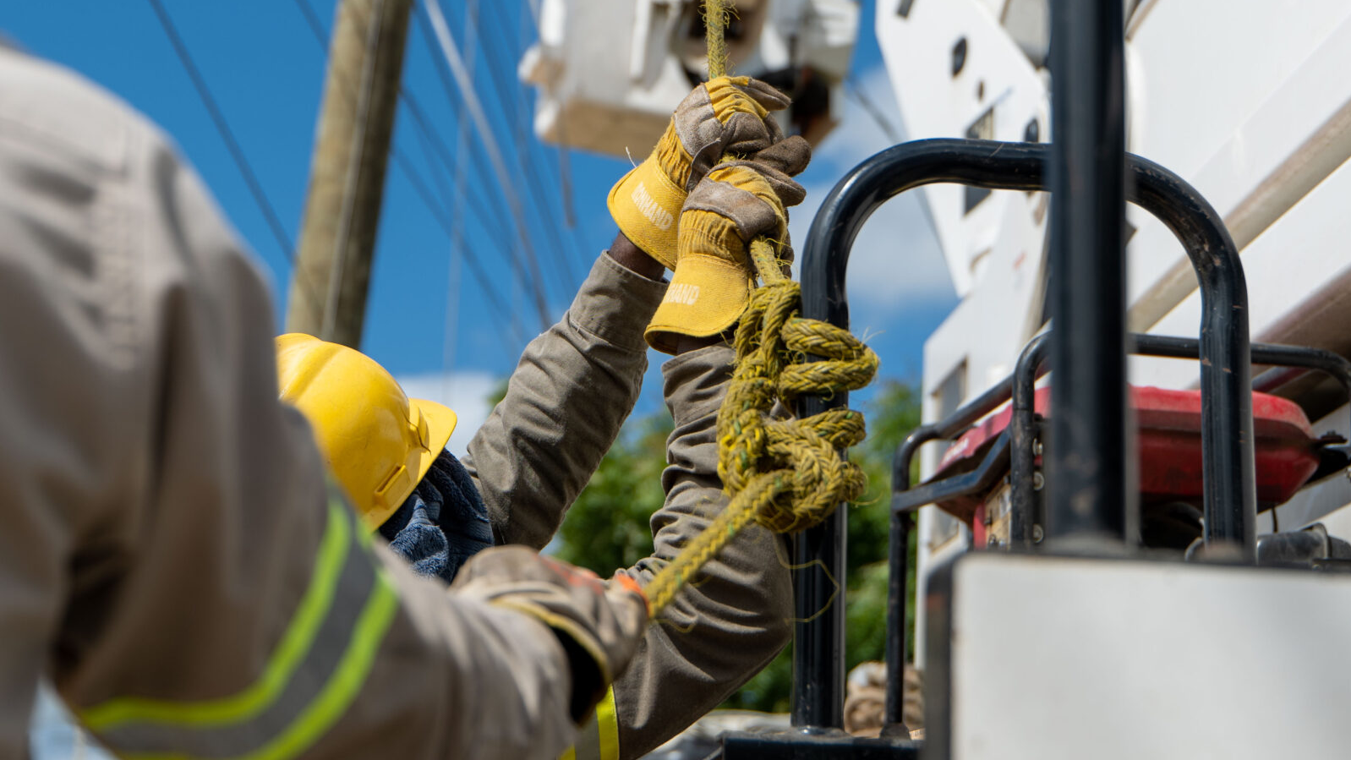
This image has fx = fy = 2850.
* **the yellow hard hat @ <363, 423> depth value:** 8.8ft.
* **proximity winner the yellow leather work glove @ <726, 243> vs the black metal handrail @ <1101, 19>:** The black metal handrail.
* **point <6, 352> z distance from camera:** 5.3ft.
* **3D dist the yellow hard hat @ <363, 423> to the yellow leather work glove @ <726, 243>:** 1.3ft.
